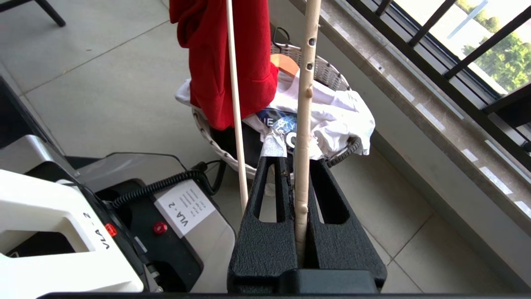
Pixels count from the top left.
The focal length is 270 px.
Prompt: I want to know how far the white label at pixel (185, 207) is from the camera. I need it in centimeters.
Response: 60.5 cm

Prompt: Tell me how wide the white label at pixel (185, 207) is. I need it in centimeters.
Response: 9.8 cm

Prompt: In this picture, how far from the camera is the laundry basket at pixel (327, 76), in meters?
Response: 0.693 m

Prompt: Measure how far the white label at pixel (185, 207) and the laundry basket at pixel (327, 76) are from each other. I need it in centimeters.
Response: 47.2 cm

